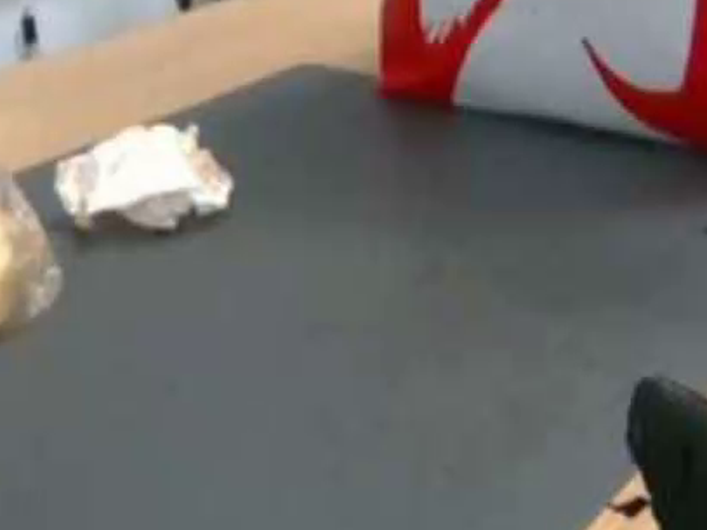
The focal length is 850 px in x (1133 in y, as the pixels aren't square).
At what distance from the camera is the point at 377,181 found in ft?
1.635

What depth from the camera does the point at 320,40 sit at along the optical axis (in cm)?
77.6

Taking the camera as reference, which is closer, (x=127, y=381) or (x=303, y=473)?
(x=303, y=473)

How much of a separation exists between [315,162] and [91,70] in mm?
312

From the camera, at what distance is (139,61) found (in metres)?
0.760

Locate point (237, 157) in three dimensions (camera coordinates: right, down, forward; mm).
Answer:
(-75, -51, 541)

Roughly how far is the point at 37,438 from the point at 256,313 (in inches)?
4.36

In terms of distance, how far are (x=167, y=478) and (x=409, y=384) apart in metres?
0.099

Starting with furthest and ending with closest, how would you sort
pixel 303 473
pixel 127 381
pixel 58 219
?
pixel 58 219
pixel 127 381
pixel 303 473

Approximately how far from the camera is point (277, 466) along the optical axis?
28.6 centimetres

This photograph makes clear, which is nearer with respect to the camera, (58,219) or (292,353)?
(292,353)

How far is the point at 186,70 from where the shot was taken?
2.388 feet

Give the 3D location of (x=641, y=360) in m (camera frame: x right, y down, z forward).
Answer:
(0.108, 0.028, 0.342)

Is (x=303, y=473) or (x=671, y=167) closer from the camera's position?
(x=303, y=473)

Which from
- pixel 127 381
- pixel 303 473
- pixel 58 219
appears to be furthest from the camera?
pixel 58 219

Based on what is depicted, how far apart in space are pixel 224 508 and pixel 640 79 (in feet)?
1.044

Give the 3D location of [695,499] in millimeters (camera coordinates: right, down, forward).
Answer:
(43, 23, 114)

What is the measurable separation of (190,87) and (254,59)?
79 mm

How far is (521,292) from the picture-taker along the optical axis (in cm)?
38.8

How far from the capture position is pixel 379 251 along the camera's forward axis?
42.5 cm

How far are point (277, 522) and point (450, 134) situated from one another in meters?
0.329

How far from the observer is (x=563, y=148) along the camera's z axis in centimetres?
52.7

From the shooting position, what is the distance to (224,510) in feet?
0.881
